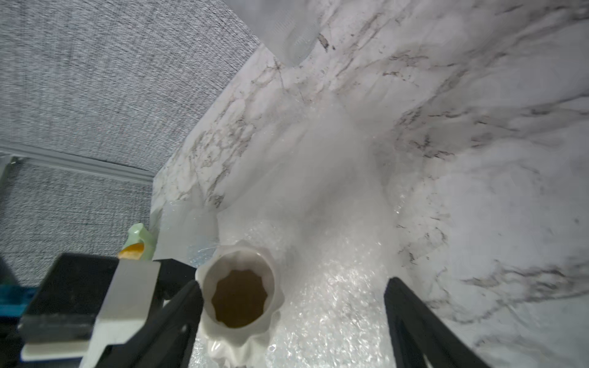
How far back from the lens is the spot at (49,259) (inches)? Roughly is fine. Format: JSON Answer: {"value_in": 23}
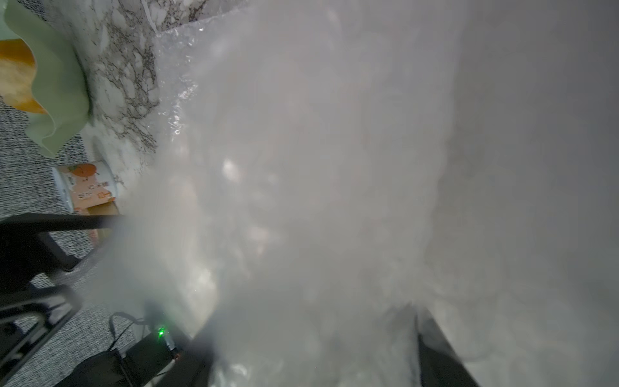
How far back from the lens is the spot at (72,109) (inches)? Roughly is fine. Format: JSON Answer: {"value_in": 13}
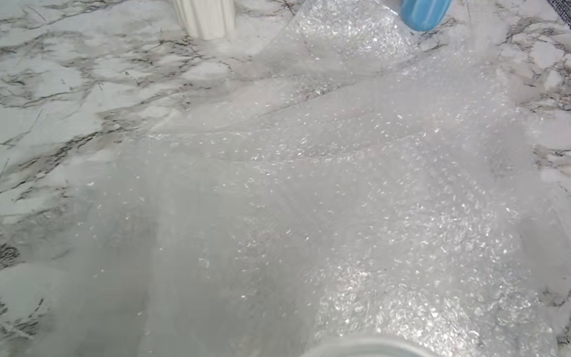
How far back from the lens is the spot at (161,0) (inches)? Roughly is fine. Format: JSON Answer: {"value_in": 17}
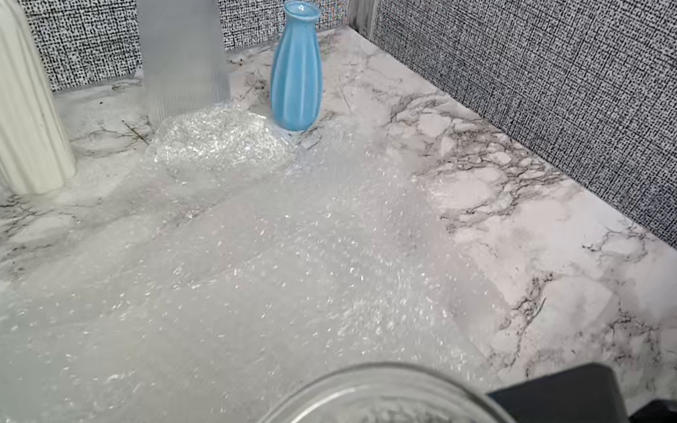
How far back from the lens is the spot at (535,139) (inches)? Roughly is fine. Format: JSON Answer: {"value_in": 24}
